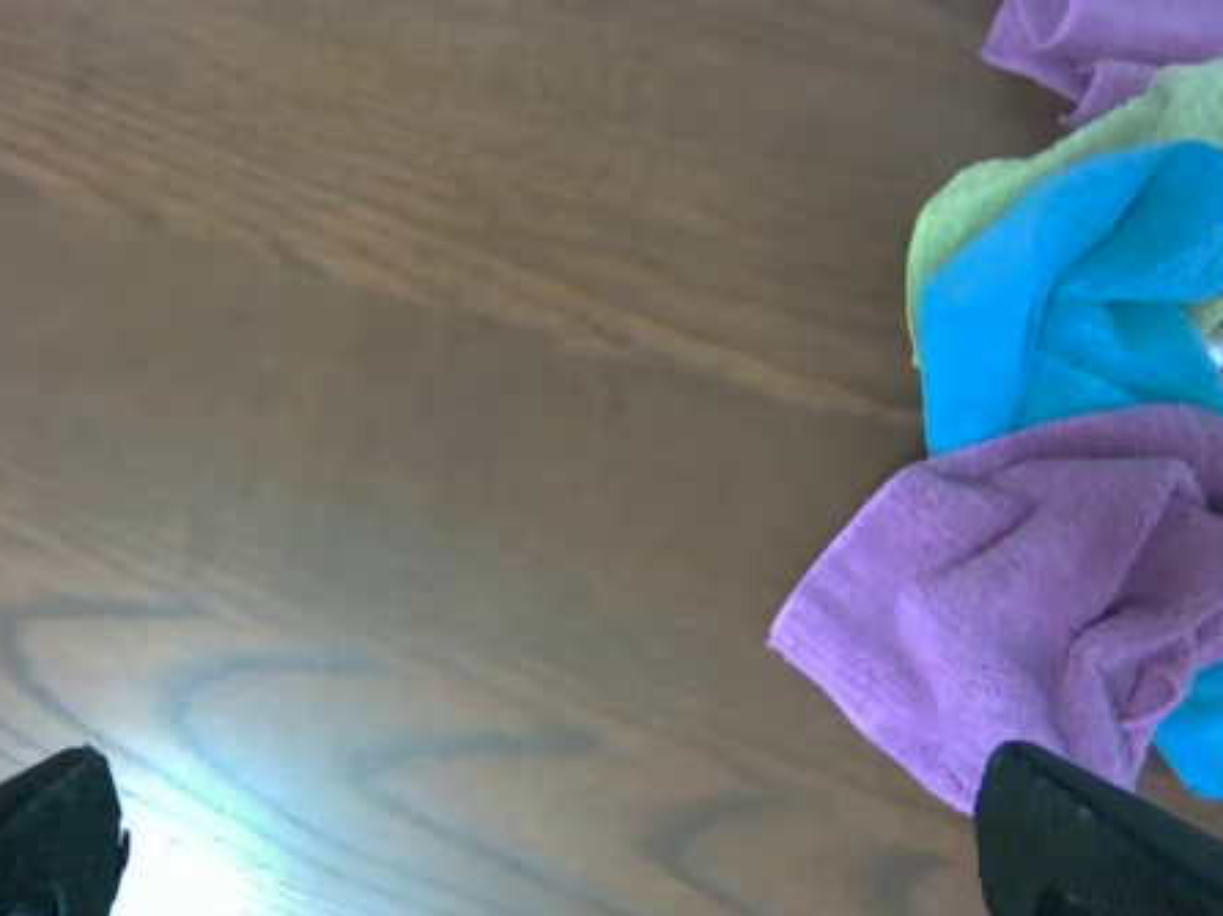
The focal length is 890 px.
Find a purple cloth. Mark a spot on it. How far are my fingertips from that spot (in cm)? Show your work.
Where the fingertips would meet: pixel (532, 816), depth ~ 9.5 cm
Purple cloth: pixel (1065, 563), depth ~ 34.8 cm
Ahead = object depth - fingertip depth = 34.8 - 9.5 = 25.3 cm
Right of the fingertips ~ 20.9 cm
Down from the fingertips ~ -0.6 cm
Straight-line distance = sqrt(ahead**2 + right**2 + down**2) = sqrt(25.3**2 + 20.9**2 + (-0.6)**2) = 32.8 cm
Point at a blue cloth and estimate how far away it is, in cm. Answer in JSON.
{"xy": [1057, 330], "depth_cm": 38.2}
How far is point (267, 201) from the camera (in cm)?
47.3
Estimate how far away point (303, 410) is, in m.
0.45
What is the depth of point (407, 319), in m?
0.45
